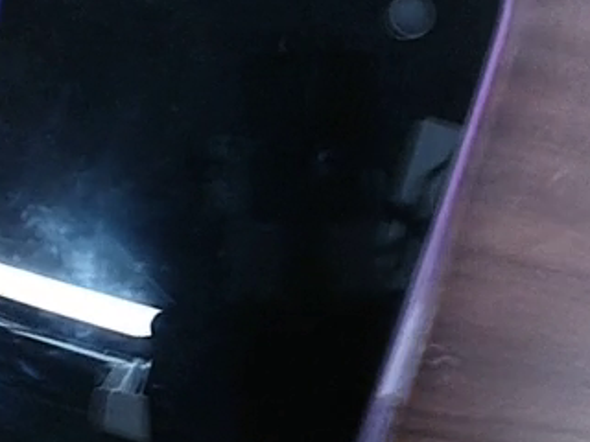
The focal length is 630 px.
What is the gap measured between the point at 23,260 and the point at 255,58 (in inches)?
2.01

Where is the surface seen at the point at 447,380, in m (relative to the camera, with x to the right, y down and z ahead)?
(0.026, 0.028, 0.104)

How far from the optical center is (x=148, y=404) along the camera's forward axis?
102mm

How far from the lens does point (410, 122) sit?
0.098m

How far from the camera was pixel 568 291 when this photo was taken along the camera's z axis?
103 mm

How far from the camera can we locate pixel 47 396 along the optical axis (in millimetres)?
102

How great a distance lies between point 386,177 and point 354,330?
25 millimetres

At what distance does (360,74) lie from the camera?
0.319 feet

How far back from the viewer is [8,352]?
101 millimetres

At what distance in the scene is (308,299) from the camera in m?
0.101

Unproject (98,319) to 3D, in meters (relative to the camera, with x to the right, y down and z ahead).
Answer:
(-0.033, 0.016, 0.100)

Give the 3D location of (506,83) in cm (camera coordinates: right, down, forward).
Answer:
(3.5, -2.3, 10.0)

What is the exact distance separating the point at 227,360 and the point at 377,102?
0.159ft

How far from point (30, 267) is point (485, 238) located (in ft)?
0.253

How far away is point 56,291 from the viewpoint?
0.328 ft

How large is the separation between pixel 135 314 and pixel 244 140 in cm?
3.3

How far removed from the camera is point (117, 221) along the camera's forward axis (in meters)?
0.099
